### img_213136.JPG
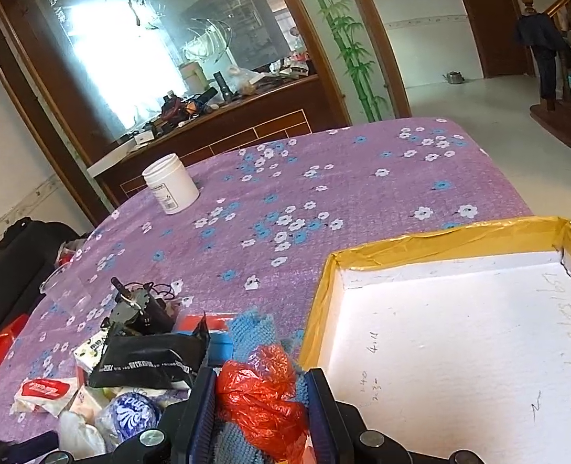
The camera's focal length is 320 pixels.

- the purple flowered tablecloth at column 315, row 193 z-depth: 0.486 metres
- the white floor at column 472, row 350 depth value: 0.188 metres
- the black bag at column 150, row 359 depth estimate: 0.232 metres
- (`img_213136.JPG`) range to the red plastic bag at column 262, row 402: 0.096 metres
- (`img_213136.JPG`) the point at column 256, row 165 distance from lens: 0.695 metres
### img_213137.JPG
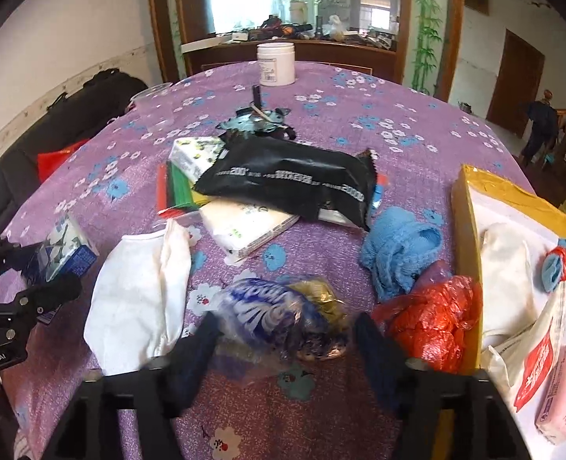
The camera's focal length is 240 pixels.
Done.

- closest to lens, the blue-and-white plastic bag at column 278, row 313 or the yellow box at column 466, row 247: The blue-and-white plastic bag
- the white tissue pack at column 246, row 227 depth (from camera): 0.169 metres
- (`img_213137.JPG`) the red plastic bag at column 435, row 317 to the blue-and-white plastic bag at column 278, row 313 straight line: 0.078 metres
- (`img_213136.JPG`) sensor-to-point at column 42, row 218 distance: 1.526 metres
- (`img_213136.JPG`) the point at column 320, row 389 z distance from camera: 0.097 metres
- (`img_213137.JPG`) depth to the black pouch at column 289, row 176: 0.159 metres
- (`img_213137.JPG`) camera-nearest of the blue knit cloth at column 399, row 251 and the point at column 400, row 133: The blue knit cloth at column 399, row 251
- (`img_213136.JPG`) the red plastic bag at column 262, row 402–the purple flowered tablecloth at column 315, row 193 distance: 0.410 metres
